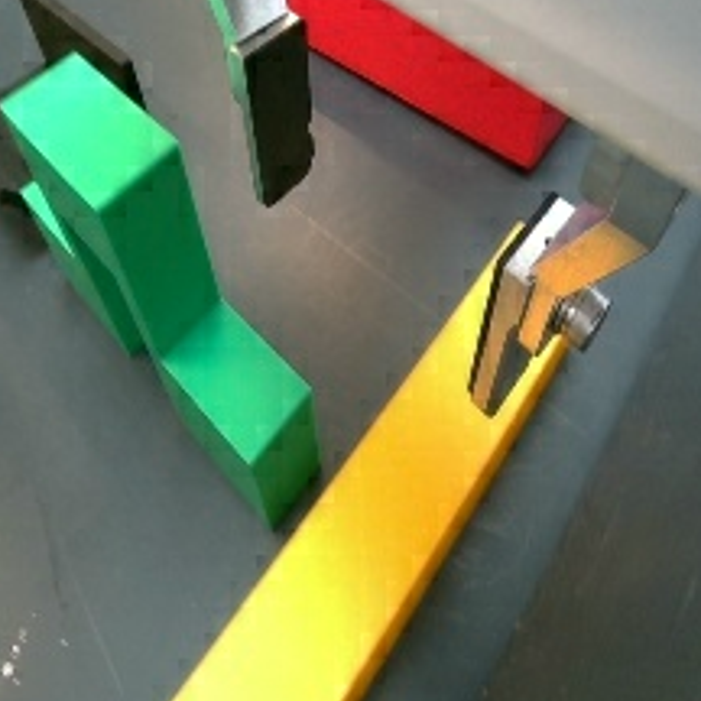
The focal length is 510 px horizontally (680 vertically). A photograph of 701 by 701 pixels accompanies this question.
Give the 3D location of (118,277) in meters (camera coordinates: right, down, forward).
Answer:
(-0.077, -0.018, 0.168)

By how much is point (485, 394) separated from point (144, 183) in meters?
0.11

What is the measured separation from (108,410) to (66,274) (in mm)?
68

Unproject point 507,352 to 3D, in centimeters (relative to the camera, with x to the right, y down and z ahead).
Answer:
(3.8, 0.0, 12.3)

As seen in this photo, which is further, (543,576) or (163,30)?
(163,30)

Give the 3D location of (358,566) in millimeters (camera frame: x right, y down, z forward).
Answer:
(3, 52, 159)

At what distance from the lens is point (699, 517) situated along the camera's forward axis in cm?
15.6

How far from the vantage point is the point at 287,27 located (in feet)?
0.52

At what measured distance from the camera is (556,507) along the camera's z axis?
20.4cm

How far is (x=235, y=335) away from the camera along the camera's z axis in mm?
192

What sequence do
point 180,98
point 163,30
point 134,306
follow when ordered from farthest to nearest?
point 163,30
point 180,98
point 134,306

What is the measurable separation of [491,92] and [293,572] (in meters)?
0.22

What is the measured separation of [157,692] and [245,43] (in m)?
0.17

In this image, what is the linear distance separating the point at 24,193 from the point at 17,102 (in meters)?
0.08

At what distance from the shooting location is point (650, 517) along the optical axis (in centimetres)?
16.8

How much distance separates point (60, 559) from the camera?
20.2 cm

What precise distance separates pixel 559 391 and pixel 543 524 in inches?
1.99

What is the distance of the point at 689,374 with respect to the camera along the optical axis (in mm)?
198

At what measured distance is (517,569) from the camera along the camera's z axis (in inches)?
7.59

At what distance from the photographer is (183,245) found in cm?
17.5

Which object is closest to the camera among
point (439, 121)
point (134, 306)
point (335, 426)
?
point (134, 306)

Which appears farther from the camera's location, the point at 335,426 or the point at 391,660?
the point at 335,426

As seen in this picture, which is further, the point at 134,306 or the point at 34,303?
the point at 34,303
